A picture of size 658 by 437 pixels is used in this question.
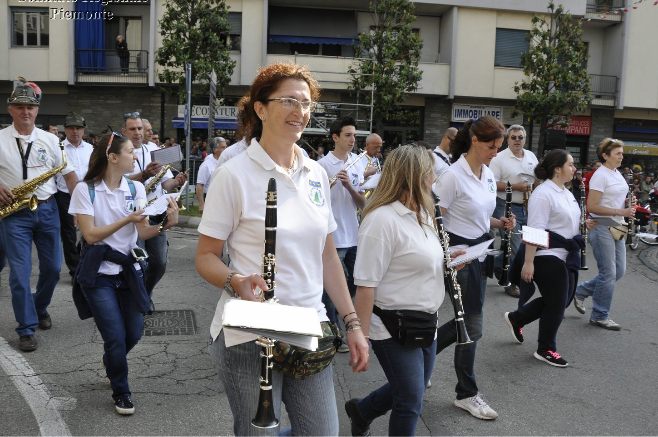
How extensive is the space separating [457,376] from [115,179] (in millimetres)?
2923

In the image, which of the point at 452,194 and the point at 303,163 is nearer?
the point at 303,163

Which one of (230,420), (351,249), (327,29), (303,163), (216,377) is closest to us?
(303,163)

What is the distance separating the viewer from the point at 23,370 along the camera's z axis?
182 inches

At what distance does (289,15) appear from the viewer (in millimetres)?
24897

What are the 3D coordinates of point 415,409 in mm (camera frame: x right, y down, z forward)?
(464, 1026, 3181)

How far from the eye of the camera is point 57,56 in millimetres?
24482

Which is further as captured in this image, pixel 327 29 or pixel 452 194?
pixel 327 29

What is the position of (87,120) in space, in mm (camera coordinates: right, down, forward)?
(-10288, -4157, 25065)

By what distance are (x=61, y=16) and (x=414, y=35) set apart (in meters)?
13.9

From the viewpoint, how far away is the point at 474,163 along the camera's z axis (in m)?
4.45

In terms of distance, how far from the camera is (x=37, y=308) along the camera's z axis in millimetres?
5739

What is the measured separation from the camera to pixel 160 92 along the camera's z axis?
24.8 m

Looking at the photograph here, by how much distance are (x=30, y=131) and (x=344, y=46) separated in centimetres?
2132

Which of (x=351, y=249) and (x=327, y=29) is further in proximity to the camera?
(x=327, y=29)

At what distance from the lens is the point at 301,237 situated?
2366mm

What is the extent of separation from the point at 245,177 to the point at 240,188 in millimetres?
55

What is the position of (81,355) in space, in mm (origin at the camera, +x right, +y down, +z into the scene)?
(-2107, 1174, 5024)

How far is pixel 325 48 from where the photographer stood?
25.6m

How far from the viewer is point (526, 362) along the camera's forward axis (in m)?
5.46

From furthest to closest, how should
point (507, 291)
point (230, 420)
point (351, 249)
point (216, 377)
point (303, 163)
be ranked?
point (507, 291) > point (351, 249) > point (216, 377) > point (230, 420) > point (303, 163)

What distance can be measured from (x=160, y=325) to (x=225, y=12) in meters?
17.8

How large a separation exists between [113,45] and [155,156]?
2176 centimetres
